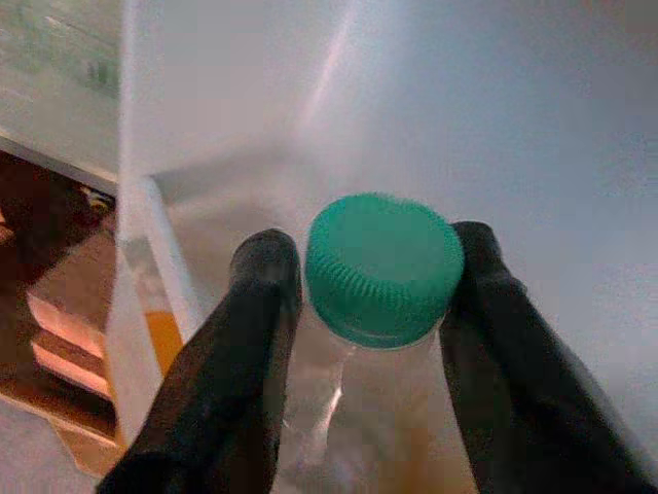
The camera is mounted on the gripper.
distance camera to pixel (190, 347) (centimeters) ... 6
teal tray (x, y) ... Teal tray not found
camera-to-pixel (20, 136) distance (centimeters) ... 35
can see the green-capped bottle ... True
